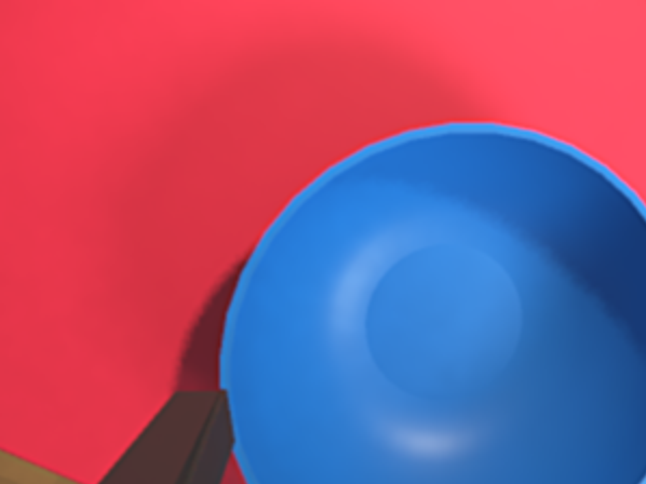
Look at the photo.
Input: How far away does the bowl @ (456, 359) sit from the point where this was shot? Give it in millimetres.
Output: 288 mm
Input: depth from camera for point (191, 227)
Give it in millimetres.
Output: 283 mm
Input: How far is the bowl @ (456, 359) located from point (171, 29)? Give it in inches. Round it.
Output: 7 in
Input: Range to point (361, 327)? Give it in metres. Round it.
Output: 0.29 m
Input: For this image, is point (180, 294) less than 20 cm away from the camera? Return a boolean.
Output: False
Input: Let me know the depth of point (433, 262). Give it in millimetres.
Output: 281 mm
